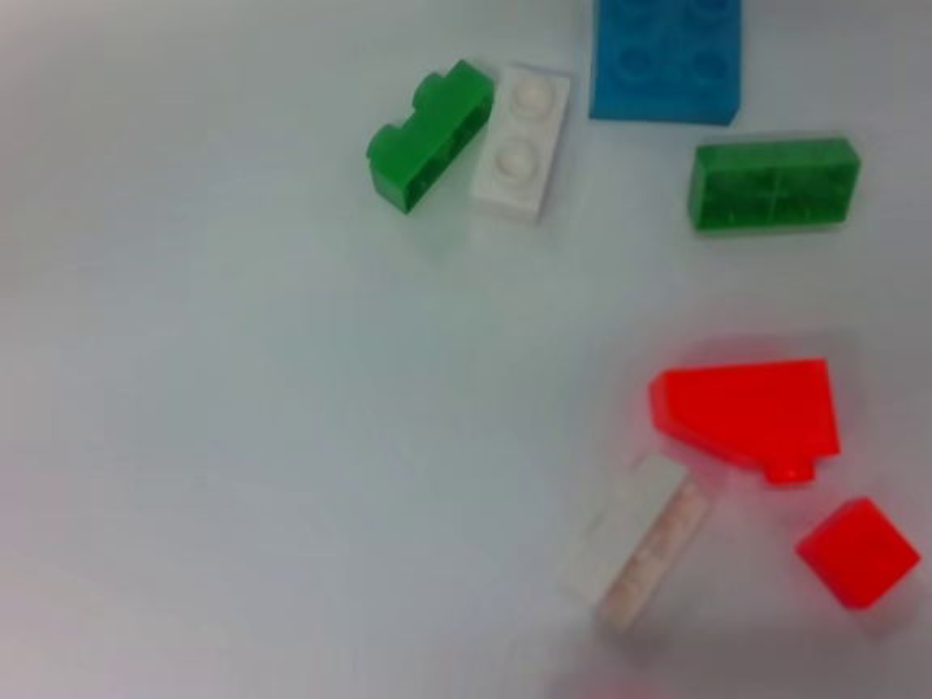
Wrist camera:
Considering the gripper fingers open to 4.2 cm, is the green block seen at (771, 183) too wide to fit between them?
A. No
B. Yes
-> A
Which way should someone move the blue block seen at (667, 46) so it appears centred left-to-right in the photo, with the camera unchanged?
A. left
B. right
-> A
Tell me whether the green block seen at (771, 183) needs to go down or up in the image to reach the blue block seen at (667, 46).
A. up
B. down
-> A
